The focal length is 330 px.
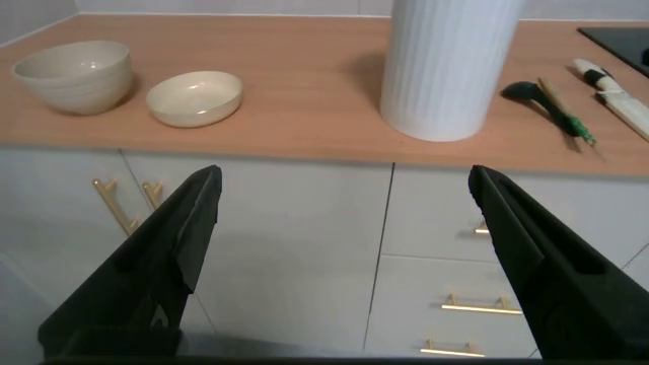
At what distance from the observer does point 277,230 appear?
526mm

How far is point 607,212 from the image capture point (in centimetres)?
43.0

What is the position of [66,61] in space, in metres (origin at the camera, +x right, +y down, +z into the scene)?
(-0.379, -0.175, 0.479)

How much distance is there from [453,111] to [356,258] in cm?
29.6

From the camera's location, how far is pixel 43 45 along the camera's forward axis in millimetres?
676

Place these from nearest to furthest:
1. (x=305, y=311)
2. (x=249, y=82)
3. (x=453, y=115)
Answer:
(x=453, y=115) < (x=249, y=82) < (x=305, y=311)

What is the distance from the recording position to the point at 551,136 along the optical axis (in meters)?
0.408

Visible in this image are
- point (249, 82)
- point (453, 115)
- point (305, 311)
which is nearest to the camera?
point (453, 115)

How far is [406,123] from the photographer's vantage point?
0.396 meters

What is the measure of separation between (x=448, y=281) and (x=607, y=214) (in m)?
0.253

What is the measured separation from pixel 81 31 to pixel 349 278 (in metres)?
0.811

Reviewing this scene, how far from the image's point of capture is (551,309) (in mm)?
80

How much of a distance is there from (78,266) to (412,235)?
691mm

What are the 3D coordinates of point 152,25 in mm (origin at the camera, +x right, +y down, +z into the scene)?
(-409, -370, 780)

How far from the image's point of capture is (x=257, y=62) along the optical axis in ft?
1.943

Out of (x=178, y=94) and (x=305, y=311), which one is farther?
(x=305, y=311)

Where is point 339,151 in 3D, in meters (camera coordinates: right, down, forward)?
(0.017, -0.034, 0.384)

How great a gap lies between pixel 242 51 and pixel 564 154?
551mm

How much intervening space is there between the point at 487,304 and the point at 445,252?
197 mm

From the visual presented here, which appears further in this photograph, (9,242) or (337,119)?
(9,242)

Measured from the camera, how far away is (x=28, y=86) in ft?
1.299

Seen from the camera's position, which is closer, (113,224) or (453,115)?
(453,115)

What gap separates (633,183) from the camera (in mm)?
388
